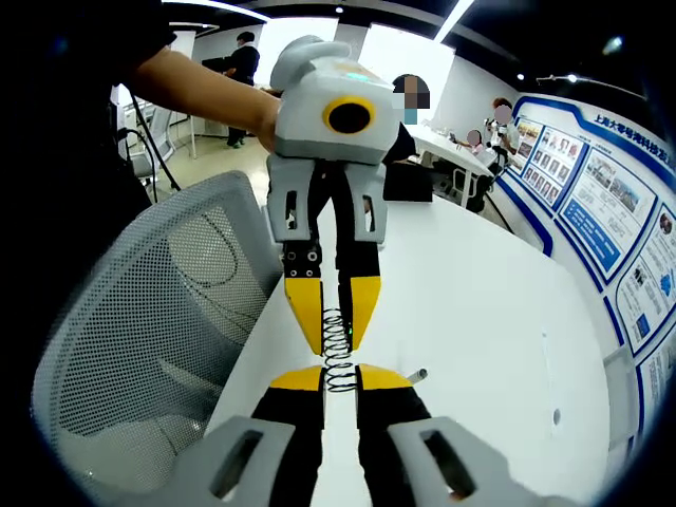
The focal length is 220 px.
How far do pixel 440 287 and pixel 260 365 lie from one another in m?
0.325

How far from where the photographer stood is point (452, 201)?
87.63 inches

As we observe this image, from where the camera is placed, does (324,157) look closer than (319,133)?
No

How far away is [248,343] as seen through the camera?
239 millimetres

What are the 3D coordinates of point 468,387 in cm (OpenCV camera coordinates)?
(18.3, 18.3, 24.8)

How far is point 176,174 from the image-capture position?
188.4 cm

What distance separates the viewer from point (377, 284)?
0.137m

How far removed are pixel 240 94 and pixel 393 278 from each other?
0.348 metres

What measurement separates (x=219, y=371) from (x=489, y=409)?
400mm

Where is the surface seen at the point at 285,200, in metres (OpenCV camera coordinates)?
(-0.034, -0.037, 0.130)

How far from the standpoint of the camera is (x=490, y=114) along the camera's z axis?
2903 mm

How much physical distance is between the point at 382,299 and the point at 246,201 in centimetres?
23.9

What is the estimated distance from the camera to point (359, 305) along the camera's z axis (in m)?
0.133

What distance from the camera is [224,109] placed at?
0.173 meters

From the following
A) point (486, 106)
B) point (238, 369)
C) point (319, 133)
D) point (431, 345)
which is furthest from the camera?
point (486, 106)

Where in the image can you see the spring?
(335, 353)

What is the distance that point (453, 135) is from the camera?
263.4cm

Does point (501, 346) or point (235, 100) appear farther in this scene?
point (501, 346)
